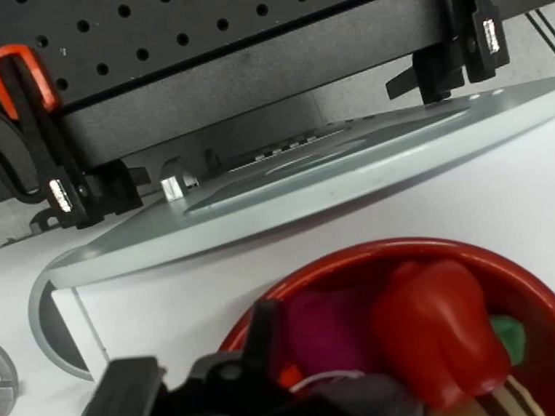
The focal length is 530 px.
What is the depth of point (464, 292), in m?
0.181
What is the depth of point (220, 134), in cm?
75.6
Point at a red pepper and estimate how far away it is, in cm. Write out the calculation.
Location: (437, 327)
Edge pixels: (407, 264), (463, 400)
Apparent span = √((463 − 407)² + (400 − 264)²) = 147 px
Real span ≈ 5.0 cm
Distance from the camera = focal length × real span / apparent span = 530 × 5.0 / 147 = 18.0 cm
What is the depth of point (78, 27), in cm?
31.4
